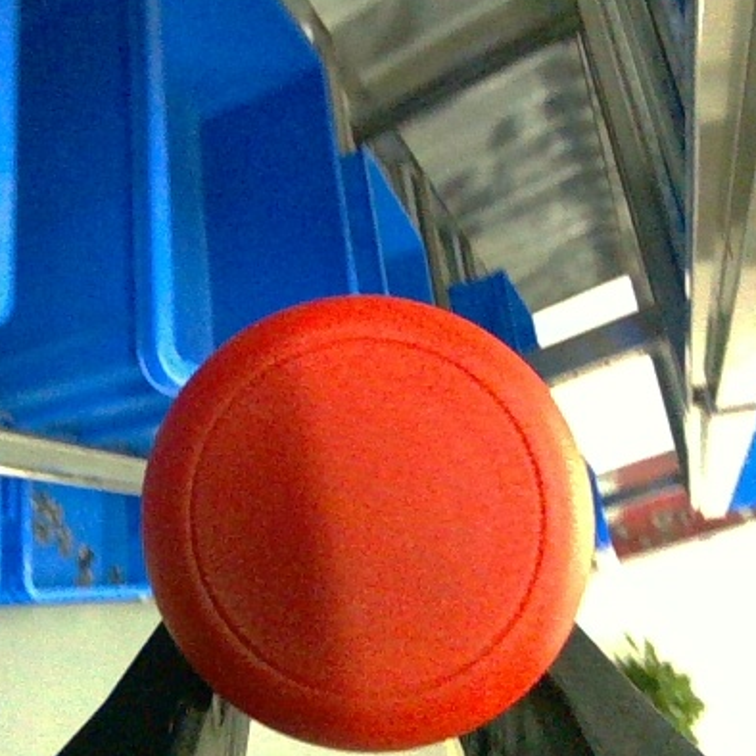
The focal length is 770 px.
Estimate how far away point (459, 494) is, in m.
0.06
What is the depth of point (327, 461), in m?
0.06
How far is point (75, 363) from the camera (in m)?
0.45
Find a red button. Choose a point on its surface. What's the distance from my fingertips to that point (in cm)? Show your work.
Where the fingertips would meet: pixel (343, 542), depth ≈ 10.2 cm
Red button: pixel (365, 519), depth ≈ 6.4 cm
Forward = object depth − fingertip depth = 6.4 − 10.2 = -3.8 cm
Right of the fingertips ≈ -0.2 cm
Down from the fingertips ≈ -1.0 cm
Straight-line distance = √(forward² + right² + down²) = √((-3.8)² + (-0.2)² + (-1.0)²) = 3.9 cm
